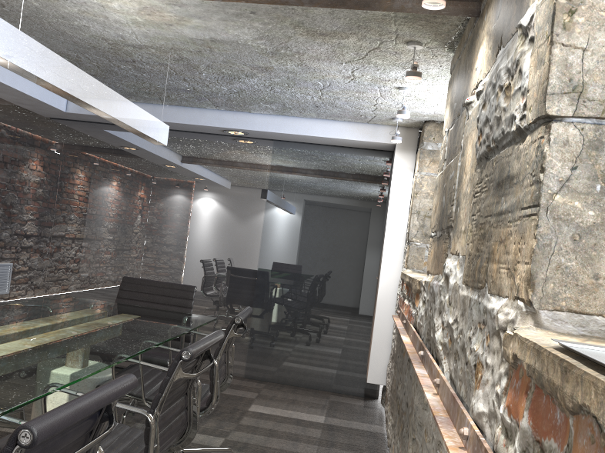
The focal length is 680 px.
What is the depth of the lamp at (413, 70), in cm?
315.0
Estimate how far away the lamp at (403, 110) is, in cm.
400.9
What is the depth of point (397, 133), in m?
4.877
